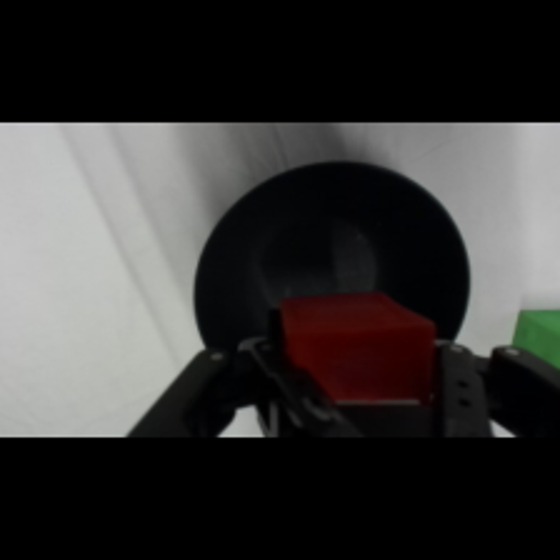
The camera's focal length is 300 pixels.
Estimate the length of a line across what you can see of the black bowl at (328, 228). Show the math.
Physical size ≈ 16.0 cm
Opposite edges: (201, 259), (463, 247)
Size in pixels = √((463 - 201)² + (259 - 247)²) = 262 px
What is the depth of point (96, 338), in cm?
27.6
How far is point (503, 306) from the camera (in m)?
0.259
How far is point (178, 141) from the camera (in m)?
0.220
